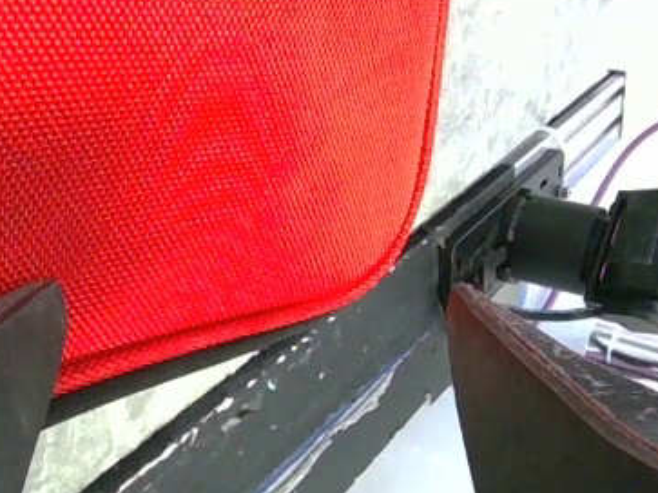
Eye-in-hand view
From where this photo was taken, how far away is the spot at <492, 314> in metres? Roughly is fine. Tell me briefly.
Close to 0.13 m.
From where this photo was taken, how far away is the spot at <309, 173> in metres? Roughly is fine. Tell me briefly.
Close to 0.19 m.
From where this photo was taken, how far away is the spot at <147, 48> in metres? Roughly is fine. Tell me briefly.
Close to 0.14 m.
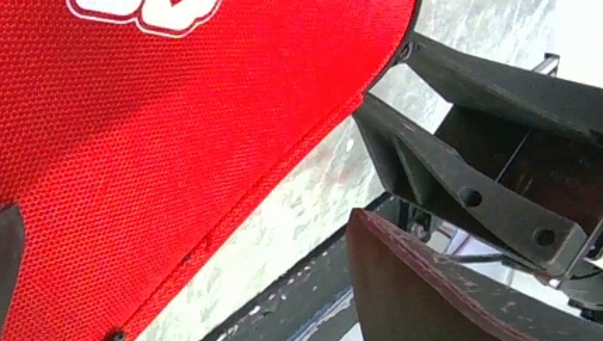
From where this photo was taken, how far away is the spot at <115, 309> in metres? Roughly is fine. Tell me briefly.
Close to 0.18 m.
From where this photo was taken, how far away is the spot at <491, 302> in metres? Roughly is fine. Tell me briefly.
Close to 0.09 m.
From where this photo was taken, how far away is the spot at <418, 152> in metres? Roughly is fine. Tell me briefly.
Close to 0.28 m.
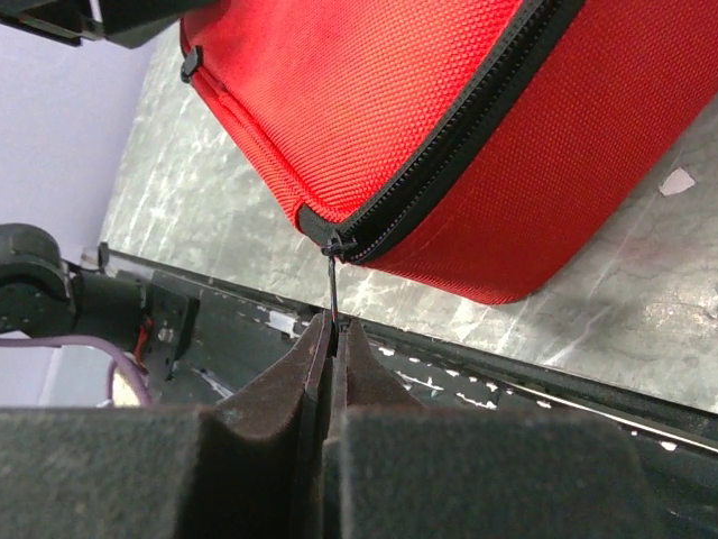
From where this photo was taken, how far away is the spot at <182, 386> in metres? Roughly is fine. Tell me briefly.
Close to 0.38 m.
From where this photo was taken, how far away is the spot at <137, 43> in metres? Roughly is fine. Tell me briefly.
Close to 0.28 m.
From where this photo was taken, how far away is the spot at <343, 282> in metres? Roughly is fine. Tell me briefly.
Close to 0.28 m.
